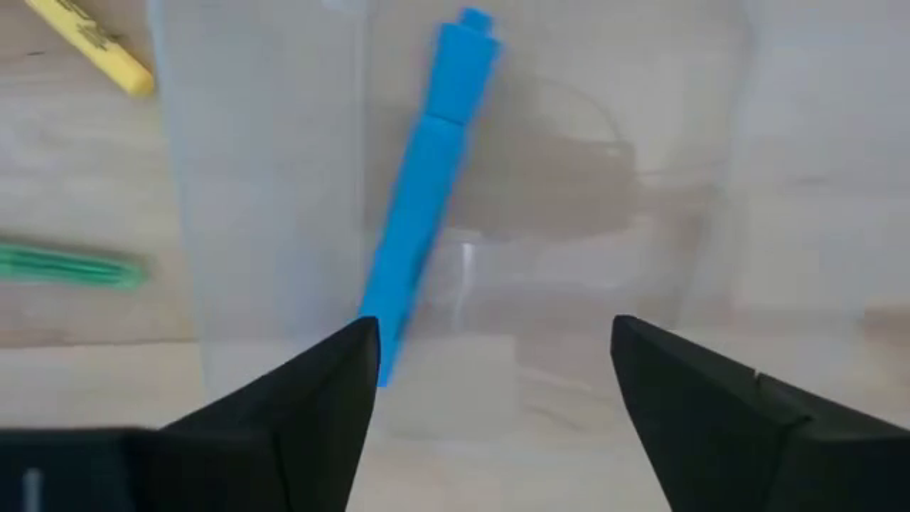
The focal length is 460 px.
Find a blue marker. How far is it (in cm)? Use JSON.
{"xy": [469, 49], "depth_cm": 12.2}
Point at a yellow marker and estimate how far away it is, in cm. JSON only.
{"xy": [111, 66], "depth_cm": 13.5}
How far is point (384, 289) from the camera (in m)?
0.148
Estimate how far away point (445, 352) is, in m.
0.175
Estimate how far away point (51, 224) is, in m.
0.163
